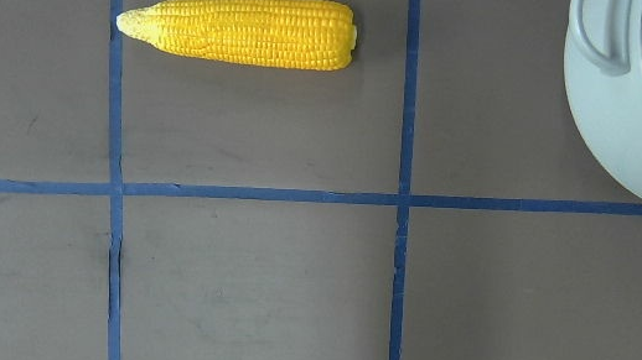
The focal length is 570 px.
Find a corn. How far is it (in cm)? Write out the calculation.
Pixel: (253, 31)
Edges: (116, 21), (355, 37)
Apparent span = √((355 − 116)² + (37 − 21)²) = 240 px
Actual span ≈ 18.3 cm
Depth = focal length × actual span / apparent span = 570 × 18.3 / 240 = 43.5 cm
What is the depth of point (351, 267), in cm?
48.2
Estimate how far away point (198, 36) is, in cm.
42.4
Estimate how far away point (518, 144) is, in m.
0.471
